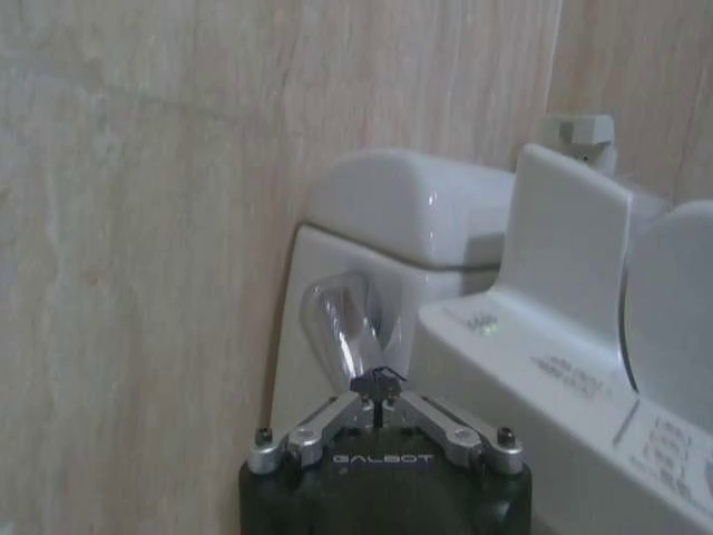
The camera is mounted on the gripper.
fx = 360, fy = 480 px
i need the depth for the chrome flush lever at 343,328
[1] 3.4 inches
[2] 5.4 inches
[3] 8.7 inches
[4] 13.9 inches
3
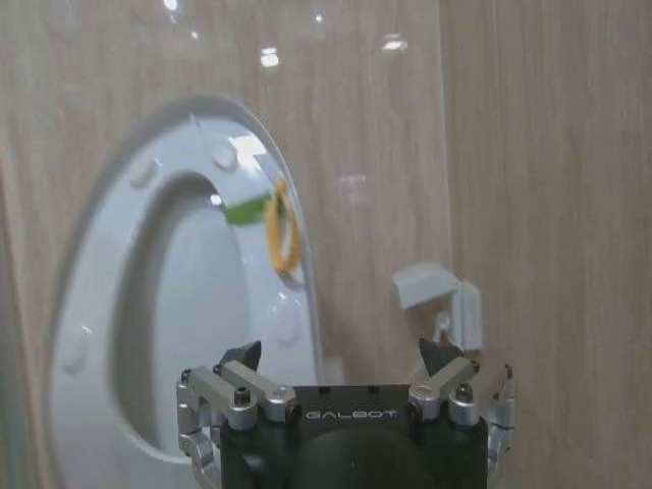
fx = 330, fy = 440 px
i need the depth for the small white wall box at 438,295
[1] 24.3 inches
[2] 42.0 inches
1
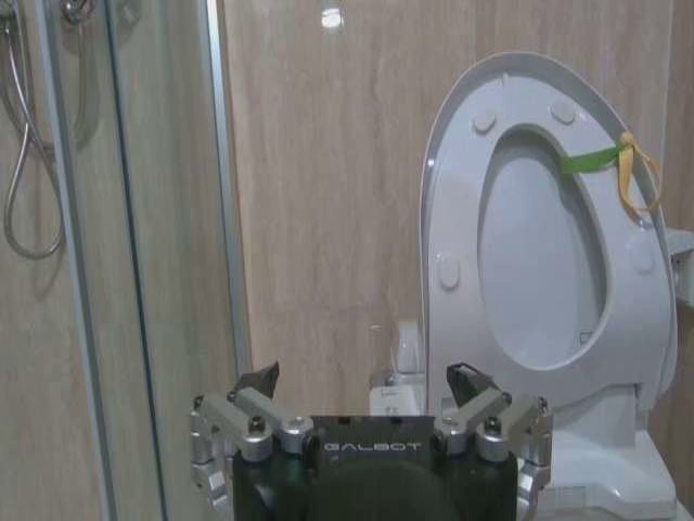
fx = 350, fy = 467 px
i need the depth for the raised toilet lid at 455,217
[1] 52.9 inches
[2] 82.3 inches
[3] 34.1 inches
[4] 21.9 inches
4
